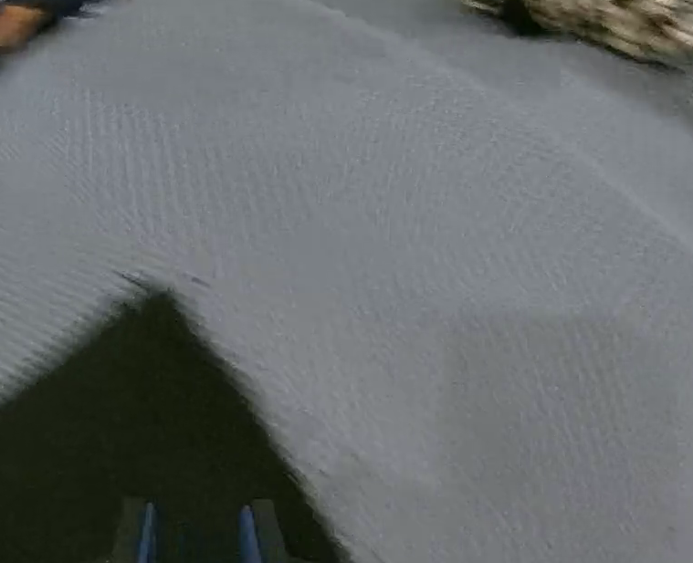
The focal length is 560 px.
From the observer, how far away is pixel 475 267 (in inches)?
9.26

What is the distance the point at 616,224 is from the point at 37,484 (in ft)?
0.923

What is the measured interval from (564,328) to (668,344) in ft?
0.158

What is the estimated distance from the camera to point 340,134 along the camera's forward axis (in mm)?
298

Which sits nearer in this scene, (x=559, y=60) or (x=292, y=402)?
(x=292, y=402)

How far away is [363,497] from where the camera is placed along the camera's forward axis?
0.180 metres

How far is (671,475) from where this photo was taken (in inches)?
6.85

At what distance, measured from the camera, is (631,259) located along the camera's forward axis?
232 mm

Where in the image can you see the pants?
[105, 484]

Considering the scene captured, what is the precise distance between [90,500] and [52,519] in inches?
0.77

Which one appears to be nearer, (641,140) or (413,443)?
(413,443)

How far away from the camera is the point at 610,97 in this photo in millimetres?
390

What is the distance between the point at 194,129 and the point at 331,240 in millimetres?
128

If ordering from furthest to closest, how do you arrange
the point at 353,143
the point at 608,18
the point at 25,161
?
1. the point at 608,18
2. the point at 25,161
3. the point at 353,143

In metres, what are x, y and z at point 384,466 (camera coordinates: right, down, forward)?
(0.015, 0.062, 0.186)

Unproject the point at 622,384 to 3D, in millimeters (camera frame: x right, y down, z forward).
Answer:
(108, 34, 197)

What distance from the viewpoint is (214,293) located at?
242mm

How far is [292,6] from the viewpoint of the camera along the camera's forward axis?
16.02 inches
